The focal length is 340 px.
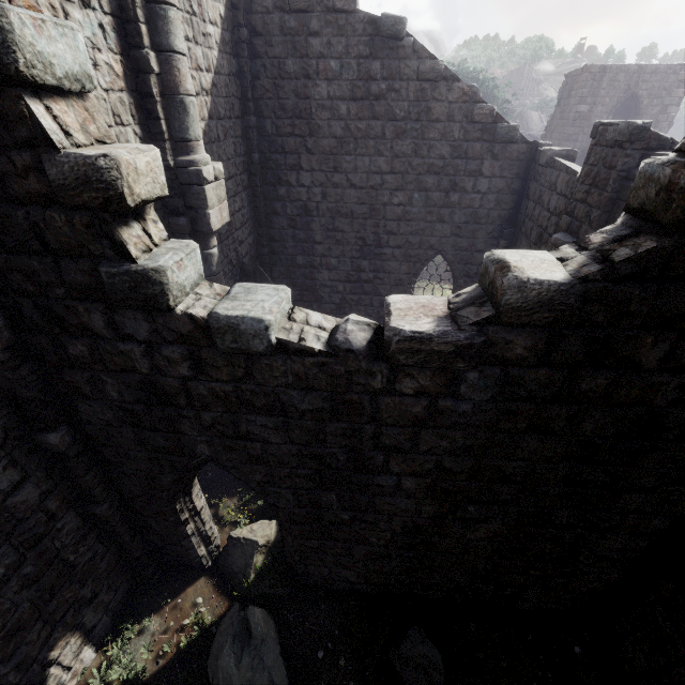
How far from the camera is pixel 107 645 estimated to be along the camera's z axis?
604 cm

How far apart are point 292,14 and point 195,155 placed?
586 centimetres

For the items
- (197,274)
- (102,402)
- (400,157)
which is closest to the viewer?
(197,274)

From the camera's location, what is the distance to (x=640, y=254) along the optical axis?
2.83 meters

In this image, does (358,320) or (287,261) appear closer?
(358,320)

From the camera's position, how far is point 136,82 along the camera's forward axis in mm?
5953

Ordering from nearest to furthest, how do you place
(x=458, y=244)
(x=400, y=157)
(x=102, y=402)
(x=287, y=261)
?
(x=102, y=402) → (x=400, y=157) → (x=458, y=244) → (x=287, y=261)

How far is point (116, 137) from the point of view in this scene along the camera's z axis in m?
5.58

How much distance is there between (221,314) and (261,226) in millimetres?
9507

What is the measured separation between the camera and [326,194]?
11.5 metres

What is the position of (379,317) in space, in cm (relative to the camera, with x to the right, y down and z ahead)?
(149, -101, 1378)

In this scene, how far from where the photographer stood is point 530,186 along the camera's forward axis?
34.0ft

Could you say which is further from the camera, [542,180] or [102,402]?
[542,180]

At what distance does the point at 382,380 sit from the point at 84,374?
3.64 metres

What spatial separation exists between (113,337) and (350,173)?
9447mm

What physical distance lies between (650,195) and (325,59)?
391 inches

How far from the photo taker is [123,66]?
5.64m

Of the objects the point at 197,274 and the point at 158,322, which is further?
the point at 197,274

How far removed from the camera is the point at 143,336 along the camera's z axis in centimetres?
379

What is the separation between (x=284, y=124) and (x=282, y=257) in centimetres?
424

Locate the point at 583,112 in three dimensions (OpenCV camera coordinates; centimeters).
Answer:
(1601, -1523, 2272)

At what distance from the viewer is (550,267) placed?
3.22 metres

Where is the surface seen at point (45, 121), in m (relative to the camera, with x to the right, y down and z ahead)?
(-2.46, -1.83, 2.83)
